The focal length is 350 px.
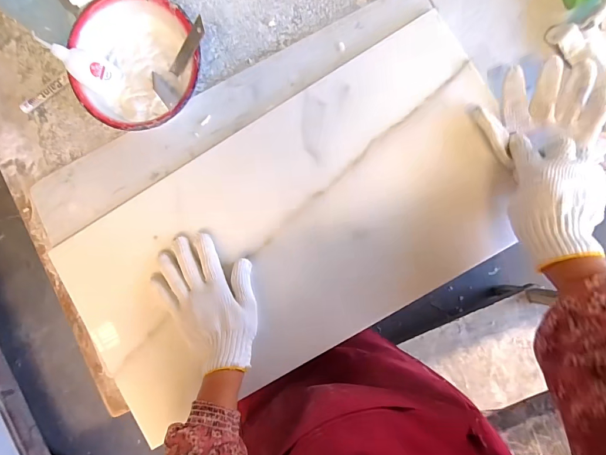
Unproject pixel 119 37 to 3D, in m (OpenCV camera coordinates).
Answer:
(-0.252, -0.256, 0.474)

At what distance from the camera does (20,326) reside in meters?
1.25

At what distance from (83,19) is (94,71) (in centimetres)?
6.4

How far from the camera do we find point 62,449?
1.18 m

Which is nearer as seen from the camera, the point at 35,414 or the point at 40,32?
the point at 40,32

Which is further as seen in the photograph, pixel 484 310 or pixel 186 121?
pixel 484 310

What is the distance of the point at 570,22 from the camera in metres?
0.48

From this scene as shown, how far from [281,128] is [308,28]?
0.15 meters

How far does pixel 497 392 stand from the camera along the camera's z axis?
1.04 metres

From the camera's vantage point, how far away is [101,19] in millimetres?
453

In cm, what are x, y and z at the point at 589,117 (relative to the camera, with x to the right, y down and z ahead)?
(32.2, -12.2, 42.9)

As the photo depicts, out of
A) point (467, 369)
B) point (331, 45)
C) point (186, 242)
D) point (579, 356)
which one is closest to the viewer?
point (579, 356)

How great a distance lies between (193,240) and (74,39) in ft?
0.98

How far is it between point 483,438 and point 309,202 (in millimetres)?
327

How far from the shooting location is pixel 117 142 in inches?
18.55

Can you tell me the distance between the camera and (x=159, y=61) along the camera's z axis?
18.78 inches

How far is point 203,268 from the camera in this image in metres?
0.43

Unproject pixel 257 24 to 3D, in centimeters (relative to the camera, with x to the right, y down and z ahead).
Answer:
(-6.7, -28.2, 50.5)

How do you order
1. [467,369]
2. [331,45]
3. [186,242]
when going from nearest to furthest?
[186,242] < [331,45] < [467,369]

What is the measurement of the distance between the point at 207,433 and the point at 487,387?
101.0 centimetres

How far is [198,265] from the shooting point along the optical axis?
1.405 ft

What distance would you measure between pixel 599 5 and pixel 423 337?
857mm

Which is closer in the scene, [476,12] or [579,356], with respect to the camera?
[579,356]
